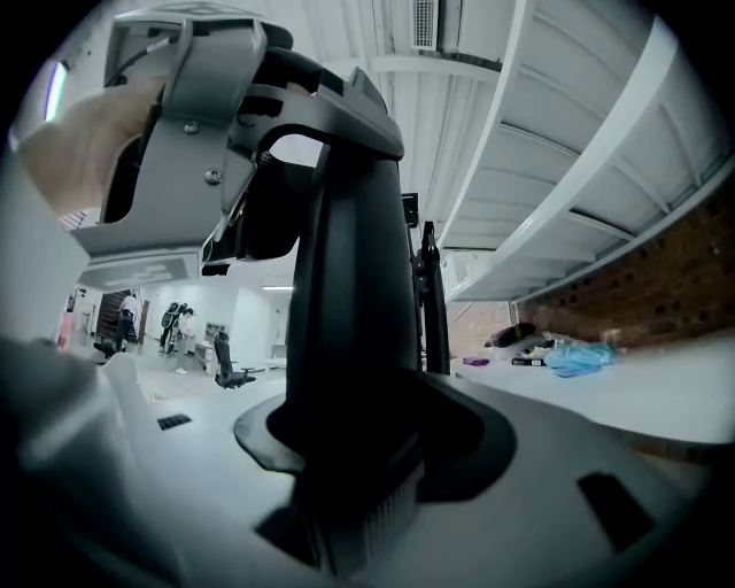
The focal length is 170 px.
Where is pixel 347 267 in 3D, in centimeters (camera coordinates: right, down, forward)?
(-1.2, -1.0, 8.2)

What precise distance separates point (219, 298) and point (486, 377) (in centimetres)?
533.7

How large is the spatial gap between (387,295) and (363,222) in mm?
41

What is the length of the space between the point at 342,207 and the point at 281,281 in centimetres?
533.3

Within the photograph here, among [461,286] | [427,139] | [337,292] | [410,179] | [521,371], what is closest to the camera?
[337,292]

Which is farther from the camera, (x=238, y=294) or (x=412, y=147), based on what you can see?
(x=238, y=294)

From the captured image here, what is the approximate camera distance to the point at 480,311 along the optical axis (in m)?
1.716

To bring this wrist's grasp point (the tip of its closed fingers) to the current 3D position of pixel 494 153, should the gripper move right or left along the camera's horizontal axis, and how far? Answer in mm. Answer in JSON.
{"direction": "right", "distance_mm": 495}

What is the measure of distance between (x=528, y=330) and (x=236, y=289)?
5.469 metres

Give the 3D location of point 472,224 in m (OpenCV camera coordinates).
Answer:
(0.629, -0.400, 0.963)

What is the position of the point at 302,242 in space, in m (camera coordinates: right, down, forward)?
(-0.038, -0.025, 0.090)

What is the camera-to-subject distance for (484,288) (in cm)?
80.4

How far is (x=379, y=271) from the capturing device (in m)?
0.088

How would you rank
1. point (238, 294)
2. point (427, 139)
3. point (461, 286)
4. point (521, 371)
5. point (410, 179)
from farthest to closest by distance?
1. point (238, 294)
2. point (410, 179)
3. point (427, 139)
4. point (461, 286)
5. point (521, 371)

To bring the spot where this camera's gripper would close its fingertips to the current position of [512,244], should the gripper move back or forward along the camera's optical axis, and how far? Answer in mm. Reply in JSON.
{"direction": "forward", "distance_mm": 327}

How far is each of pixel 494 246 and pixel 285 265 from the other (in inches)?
166.22

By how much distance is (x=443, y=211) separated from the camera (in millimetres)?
2253

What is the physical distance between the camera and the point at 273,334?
16.005ft

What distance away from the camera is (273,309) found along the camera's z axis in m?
5.002

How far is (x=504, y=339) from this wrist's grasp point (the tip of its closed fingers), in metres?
1.132

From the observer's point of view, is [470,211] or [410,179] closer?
[470,211]

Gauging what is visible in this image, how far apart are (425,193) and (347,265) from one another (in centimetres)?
231.5

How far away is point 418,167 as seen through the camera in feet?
5.262

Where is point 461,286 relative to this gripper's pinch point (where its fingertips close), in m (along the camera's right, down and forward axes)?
(0.471, -0.063, 0.740)

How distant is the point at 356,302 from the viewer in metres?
0.079

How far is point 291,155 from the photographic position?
4.711 ft

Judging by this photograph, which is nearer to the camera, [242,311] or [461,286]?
[461,286]
